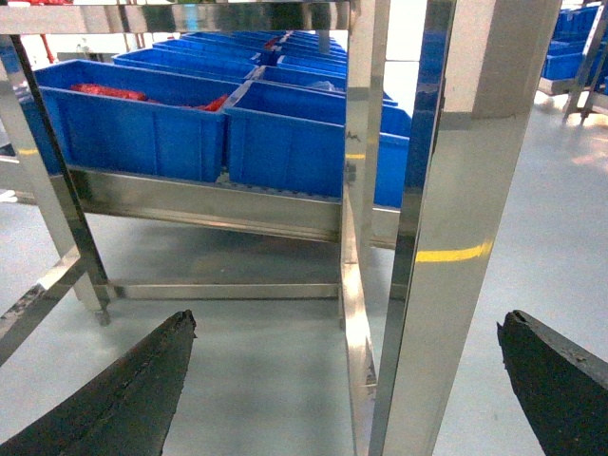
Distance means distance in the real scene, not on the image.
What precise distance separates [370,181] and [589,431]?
2.078 ft

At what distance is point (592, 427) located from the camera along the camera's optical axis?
0.07m

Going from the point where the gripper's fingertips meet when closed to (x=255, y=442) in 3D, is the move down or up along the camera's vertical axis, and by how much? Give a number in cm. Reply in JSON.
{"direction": "down", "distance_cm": 34.0}

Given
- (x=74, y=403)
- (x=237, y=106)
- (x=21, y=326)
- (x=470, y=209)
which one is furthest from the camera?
(x=237, y=106)

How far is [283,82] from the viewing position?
1.42 m

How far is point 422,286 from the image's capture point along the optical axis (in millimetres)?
203

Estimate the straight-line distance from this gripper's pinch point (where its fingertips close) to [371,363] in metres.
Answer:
0.51

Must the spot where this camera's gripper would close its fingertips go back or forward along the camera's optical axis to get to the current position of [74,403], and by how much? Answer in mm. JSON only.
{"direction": "back", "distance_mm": 32}

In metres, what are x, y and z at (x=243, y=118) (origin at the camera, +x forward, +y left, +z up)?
(0.796, 0.141, 0.248)

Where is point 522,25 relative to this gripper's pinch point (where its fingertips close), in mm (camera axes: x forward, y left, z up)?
(39, -70, 101)

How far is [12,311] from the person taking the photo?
0.66 metres

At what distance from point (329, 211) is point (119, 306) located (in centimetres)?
57.5

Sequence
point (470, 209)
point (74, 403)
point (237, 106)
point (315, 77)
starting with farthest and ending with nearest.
point (315, 77) > point (237, 106) > point (470, 209) > point (74, 403)

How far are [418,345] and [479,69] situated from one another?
0.15 meters

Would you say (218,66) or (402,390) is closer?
(402,390)

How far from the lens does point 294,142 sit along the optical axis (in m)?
0.83

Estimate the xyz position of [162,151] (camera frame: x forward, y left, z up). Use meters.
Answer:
(0.833, 0.325, 0.186)

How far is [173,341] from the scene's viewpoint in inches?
3.52

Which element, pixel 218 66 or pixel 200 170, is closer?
pixel 200 170

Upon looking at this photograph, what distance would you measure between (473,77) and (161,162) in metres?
0.81

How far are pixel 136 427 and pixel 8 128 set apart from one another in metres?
0.79

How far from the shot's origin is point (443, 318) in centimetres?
21.3

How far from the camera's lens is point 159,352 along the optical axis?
83 millimetres

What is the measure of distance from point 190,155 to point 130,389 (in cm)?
82.5

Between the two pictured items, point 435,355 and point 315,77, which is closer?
point 435,355

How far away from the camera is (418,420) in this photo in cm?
27.1

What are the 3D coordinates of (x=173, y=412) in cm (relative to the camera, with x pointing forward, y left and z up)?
(9.2, 3.3, -4.3)
